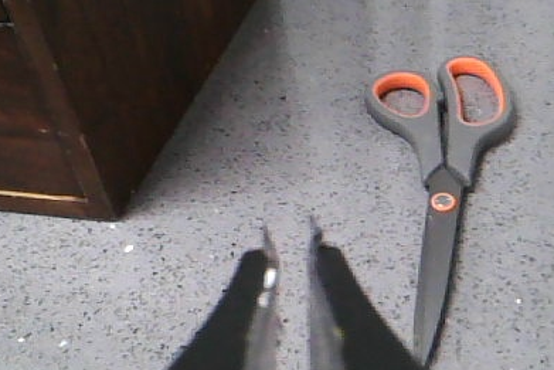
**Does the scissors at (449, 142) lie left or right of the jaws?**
Right.

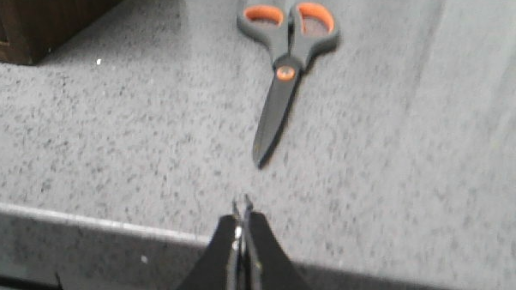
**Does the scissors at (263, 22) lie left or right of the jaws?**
Right.

